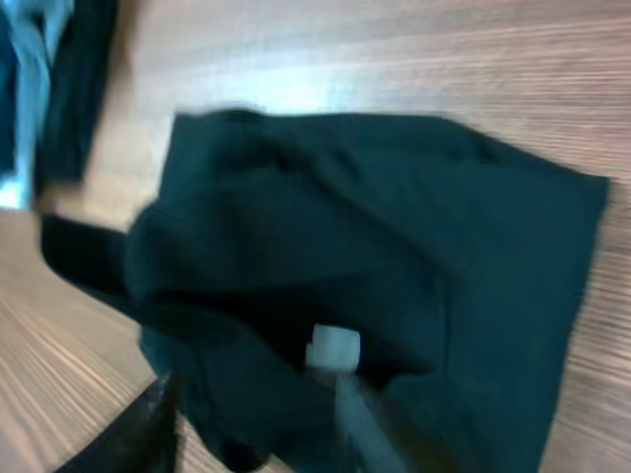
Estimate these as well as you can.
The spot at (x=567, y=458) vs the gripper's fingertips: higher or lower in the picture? lower
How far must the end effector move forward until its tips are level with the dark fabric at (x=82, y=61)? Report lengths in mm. 376 millimetres
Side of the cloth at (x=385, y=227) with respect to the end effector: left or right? right
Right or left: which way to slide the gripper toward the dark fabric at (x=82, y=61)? left
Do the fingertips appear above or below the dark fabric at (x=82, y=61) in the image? below
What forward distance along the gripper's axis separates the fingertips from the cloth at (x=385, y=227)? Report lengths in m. 0.120 metres
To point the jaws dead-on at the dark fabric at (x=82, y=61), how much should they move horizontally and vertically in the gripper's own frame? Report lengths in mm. left: 186 millimetres, then up: 54 millimetres
